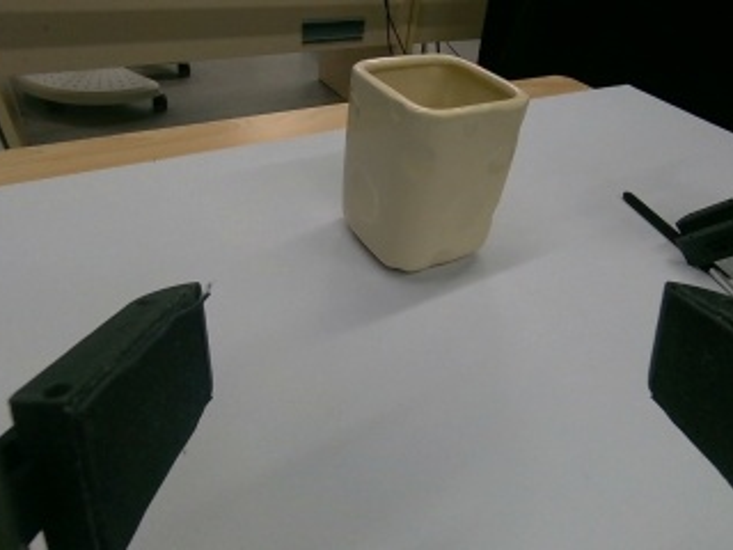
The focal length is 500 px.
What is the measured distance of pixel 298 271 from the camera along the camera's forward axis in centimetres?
30.3

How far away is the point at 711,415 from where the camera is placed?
0.077 m

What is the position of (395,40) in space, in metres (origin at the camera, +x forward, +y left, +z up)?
(1.590, -0.093, 0.757)

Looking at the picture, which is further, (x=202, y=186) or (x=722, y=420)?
(x=202, y=186)

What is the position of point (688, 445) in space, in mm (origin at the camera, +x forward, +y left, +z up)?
(233, -154, -82)

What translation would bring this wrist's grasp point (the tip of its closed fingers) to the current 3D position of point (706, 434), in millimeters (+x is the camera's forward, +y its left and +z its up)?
(-34, -42, -19)

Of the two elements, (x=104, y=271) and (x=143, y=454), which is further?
(x=104, y=271)

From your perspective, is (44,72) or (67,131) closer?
(44,72)

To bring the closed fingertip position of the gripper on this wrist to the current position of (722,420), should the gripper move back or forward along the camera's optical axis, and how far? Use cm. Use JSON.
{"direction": "back", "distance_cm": 3.8}

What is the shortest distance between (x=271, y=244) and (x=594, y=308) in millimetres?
207

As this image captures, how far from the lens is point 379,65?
285 mm

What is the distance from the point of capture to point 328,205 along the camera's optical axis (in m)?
0.361

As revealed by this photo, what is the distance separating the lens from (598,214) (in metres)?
0.390

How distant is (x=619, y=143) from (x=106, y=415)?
550 mm

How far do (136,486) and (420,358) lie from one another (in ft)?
0.655

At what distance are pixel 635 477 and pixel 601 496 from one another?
21 millimetres

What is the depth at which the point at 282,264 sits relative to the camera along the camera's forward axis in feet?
1.005

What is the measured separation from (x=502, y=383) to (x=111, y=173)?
1.016 ft

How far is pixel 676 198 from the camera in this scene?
1.389ft

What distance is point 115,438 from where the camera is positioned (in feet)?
0.212

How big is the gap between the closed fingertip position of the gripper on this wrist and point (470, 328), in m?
0.175

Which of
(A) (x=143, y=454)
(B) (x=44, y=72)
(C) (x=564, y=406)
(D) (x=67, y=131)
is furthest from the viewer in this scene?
(D) (x=67, y=131)

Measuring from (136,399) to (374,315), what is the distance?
21.5cm

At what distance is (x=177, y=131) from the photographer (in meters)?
0.462

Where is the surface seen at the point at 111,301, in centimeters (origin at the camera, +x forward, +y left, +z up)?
(27.0, 13.8, -1.4)

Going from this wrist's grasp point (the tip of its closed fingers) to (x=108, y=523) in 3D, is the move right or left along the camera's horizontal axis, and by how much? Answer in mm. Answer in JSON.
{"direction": "left", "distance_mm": 46}

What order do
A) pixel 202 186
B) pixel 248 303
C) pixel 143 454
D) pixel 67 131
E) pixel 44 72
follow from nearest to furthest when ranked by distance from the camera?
pixel 143 454, pixel 248 303, pixel 202 186, pixel 44 72, pixel 67 131
